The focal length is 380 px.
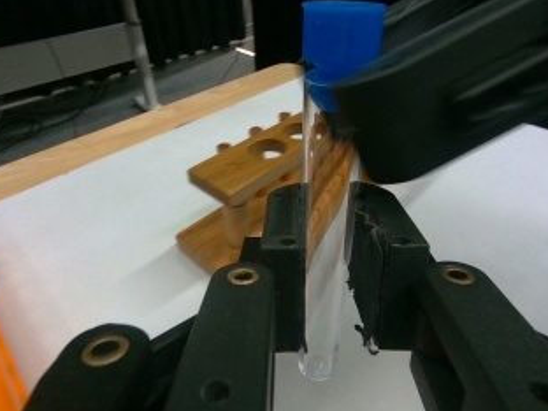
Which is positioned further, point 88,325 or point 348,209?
point 88,325

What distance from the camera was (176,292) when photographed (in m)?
0.253

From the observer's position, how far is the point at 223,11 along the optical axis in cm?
237.3

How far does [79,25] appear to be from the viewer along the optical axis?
5.967ft

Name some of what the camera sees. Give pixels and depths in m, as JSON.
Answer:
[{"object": "blue-capped tube", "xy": [332, 108], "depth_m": 0.066}]

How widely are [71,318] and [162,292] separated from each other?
5.5cm

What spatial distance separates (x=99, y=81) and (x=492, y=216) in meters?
2.191

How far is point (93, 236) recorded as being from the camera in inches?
11.64

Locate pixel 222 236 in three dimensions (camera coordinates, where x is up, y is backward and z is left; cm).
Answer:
(-2.2, -27.0, 3.6)

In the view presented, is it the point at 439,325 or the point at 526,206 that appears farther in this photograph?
the point at 526,206

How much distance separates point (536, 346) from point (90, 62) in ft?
5.927

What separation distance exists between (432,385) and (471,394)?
0.018 metres

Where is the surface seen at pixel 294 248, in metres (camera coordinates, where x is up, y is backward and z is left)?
(-0.009, -0.077, -0.004)

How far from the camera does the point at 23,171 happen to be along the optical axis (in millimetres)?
401

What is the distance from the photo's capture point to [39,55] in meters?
1.431

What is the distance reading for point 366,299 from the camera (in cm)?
8.3

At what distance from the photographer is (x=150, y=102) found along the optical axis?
1762mm

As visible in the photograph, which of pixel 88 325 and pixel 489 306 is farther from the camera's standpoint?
pixel 88 325
